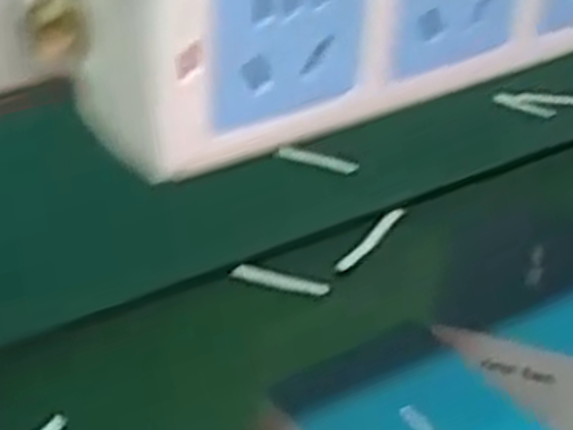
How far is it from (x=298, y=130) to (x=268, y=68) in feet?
0.061

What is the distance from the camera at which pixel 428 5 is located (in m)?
0.229

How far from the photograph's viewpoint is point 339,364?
2.203 ft

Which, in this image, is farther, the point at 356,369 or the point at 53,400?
the point at 53,400

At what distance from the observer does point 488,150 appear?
1.379 metres

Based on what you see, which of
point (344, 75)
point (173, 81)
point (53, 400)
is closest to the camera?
point (173, 81)

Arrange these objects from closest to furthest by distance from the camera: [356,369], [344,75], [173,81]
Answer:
[173,81], [344,75], [356,369]

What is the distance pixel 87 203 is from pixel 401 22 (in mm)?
960

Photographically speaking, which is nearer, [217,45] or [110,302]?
[217,45]

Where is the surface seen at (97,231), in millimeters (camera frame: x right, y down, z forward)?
(-189, 16, 1166)

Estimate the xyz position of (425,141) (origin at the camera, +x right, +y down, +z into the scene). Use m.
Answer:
(0.157, -0.083, 1.323)

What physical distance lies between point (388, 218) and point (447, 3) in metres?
0.927

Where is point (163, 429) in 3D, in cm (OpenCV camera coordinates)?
(-12.2, 21.3, 118.0)

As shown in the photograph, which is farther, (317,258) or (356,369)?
(317,258)

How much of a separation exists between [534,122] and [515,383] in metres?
0.732

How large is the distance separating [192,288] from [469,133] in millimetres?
406

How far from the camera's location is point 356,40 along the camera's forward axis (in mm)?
222

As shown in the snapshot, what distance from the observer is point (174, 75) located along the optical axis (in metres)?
0.201

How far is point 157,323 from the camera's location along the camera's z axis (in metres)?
1.167

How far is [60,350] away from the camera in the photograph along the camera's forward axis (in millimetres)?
1200

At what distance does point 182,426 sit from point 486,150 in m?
0.493

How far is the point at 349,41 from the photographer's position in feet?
0.726

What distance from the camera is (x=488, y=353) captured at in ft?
2.310
